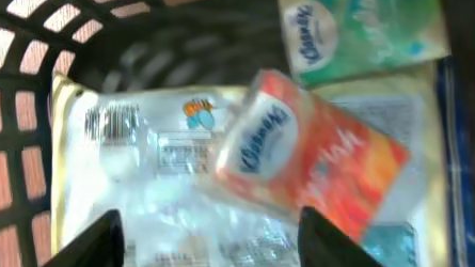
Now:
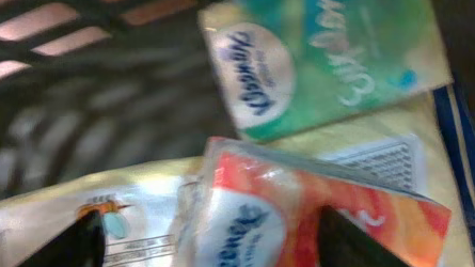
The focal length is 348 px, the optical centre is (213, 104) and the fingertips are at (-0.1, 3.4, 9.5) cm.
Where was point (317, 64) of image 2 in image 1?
[355, 32]
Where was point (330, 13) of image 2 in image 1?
out of view
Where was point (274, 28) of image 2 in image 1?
[328, 4]
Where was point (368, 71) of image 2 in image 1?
[390, 40]
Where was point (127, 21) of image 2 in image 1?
out of view
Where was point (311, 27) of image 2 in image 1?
[354, 6]
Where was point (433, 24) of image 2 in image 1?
[439, 13]
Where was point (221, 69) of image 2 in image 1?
[288, 31]
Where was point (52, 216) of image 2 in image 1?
[167, 104]
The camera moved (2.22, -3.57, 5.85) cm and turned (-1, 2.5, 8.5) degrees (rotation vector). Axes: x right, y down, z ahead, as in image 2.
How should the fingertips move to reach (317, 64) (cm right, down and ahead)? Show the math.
In image 1: (355, 32)
Lens distortion: small
Without the rotation = (355, 32) rotated by (1, -2.5, -8.5) degrees = (326, 8)
Parallax in y = 8 - 64 = -56 px
Pixels from centre = 8 - 104 = -96 px
Depth = (focal length * move down - pixels from centre * move ahead) / parallax = (348 * (-3.57) - (-96) * 5.85) / (-56) = (-1242.36 - (-561.6)) / (-56) = -680.76 / (-56) = 12.2 cm
Right of the camera = (x - centre x) * depth / focal length = (317 - 213) * 12.2 / 348 = 3.6 cm
Down from the camera = (y - centre y) * depth / focal length = (64 - 104) * 12.2 / 348 = -1.4 cm
Offset = (right, down, depth) - fingertips = (3.6, -1.4, 12.2) - (-0.1, 3.4, 9.5) = (3.7, -4.8, 2.7) cm
Between the fingers? no
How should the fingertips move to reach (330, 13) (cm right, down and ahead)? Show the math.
In image 1: out of view, so can't triangulate
Estimated depth ~ 11.4 cm
Right of the camera = (x - centre x) * depth / focal length = (330 - 213) * 11.4 / 348 = 3.8 cm
Down from the camera = (y - centre y) * depth / focal length = (13 - 104) * 11.4 / 348 = -3.0 cm
Offset = (right, down, depth) - fingertips = (3.8, -3.0, 11.4) - (-0.1, 3.4, 9.5) = (3.9, -6.4, 1.9) cm
Between the fingers? no
